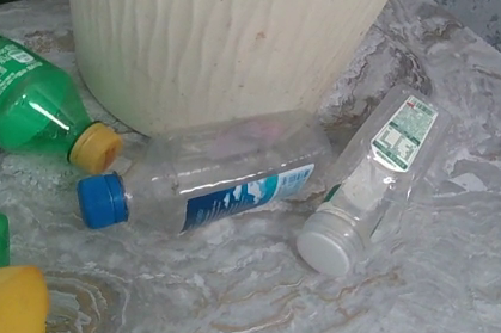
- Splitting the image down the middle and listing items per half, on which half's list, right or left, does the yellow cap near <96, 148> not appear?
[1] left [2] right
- [2]
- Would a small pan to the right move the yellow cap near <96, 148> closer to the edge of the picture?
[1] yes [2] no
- [1]
